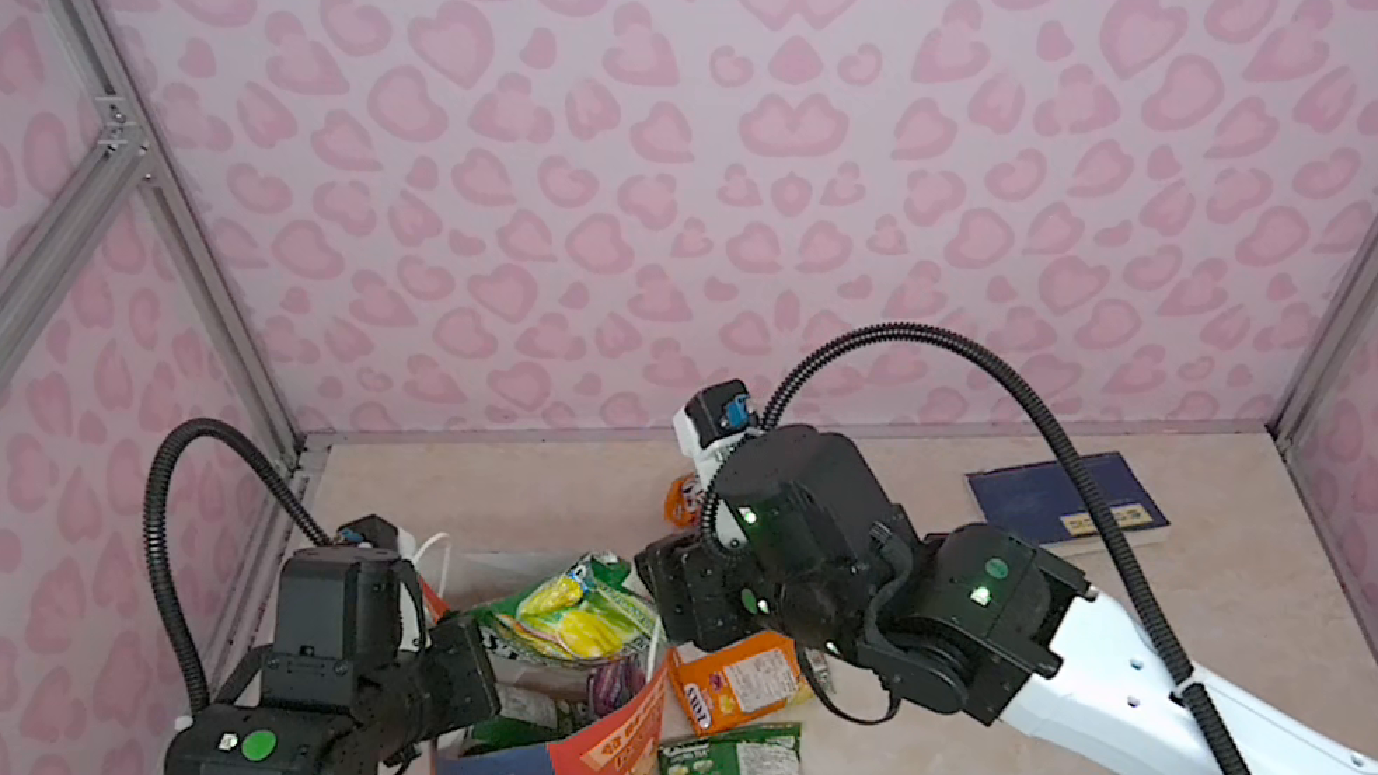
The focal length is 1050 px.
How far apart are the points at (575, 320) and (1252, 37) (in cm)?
69.5
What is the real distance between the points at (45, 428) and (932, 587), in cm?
76.1
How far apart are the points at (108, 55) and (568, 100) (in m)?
0.38
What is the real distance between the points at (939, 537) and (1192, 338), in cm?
79.4
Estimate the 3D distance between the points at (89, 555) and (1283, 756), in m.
0.93
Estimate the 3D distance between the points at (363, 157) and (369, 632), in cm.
60.7
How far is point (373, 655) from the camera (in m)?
0.57
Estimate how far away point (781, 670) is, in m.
0.99
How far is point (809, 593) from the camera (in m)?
0.54
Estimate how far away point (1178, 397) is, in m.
1.24
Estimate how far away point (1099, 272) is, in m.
1.11
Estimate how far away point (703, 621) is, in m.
0.60
